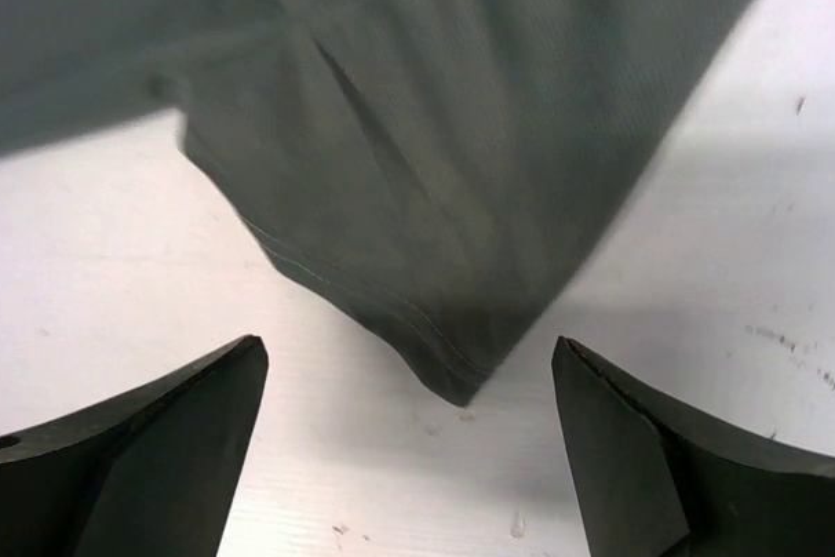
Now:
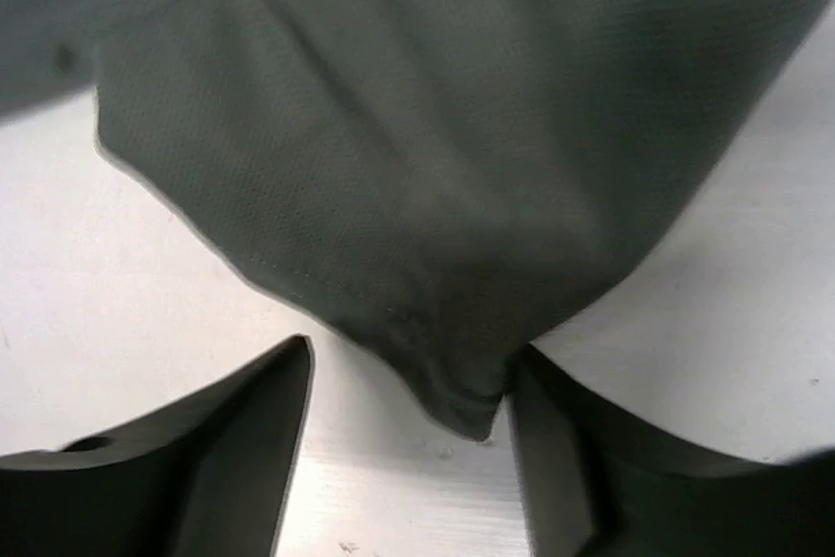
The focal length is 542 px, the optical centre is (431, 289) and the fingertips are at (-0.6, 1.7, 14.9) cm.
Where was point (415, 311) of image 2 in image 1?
[418, 299]
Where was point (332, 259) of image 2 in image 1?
[352, 252]
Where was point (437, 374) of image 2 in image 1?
[438, 346]
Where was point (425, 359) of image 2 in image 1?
[425, 336]
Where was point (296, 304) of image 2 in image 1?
[316, 289]
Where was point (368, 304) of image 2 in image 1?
[378, 291]
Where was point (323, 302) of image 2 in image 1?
[341, 287]
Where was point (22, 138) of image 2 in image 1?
[101, 150]
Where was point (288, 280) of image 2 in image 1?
[314, 265]
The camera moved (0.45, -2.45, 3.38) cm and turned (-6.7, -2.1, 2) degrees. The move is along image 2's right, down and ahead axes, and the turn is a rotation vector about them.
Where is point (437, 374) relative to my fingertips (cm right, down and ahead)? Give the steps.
Match in image 1: (438, 346)
Lens distortion: small
With the camera's turn undone = (438, 346) rotated by (6.7, 2.1, -2) degrees = (459, 282)
Shift in y = 282 - 374 = -92 px
Pixels from centre = 282 - 289 = -7 px
Depth = (focal length * move down - pixels from centre * move ahead) / shift = (542 * (-2.45) - (-7) * 3.38) / (-92) = (-1327.9 - (-23.66)) / (-92) = -1304.24 / (-92) = 14.2 cm
Right of the camera = (x - centre x) * depth / focal length = (437 - 431) * 14.2 / 542 = 0.2 cm
Down from the camera = (y - centre y) * depth / focal length = (374 - 289) * 14.2 / 542 = 2.2 cm
Offset = (right, down, depth) - fingertips = (0.2, 2.2, 14.2) - (-0.6, 1.7, 14.9) = (0.8, 0.5, -0.7) cm
If I closed now, would that point be between the fingertips? yes
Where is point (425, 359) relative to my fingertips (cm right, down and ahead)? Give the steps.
Match in image 1: (425, 336)
Lens distortion: small
With the camera's turn undone = (425, 336) rotated by (6.7, 2.1, -2) degrees = (445, 272)
Shift in y = 272 - 359 = -87 px
Pixels from centre = 272 - 289 = -17 px
Depth = (focal length * move down - pixels from centre * move ahead) / shift = (542 * (-2.45) - (-17) * 3.38) / (-87) = (-1327.9 - (-57.46)) / (-87) = -1270.44 / (-87) = 14.6 cm
Right of the camera = (x - centre x) * depth / focal length = (425 - 431) * 14.6 / 542 = -0.2 cm
Down from the camera = (y - centre y) * depth / focal length = (359 - 289) * 14.6 / 542 = 1.9 cm
Offset = (right, down, depth) - fingertips = (-0.2, 1.9, 14.6) - (-0.6, 1.7, 14.9) = (0.4, 0.2, -0.3) cm
If I closed now, would that point be between the fingertips? yes
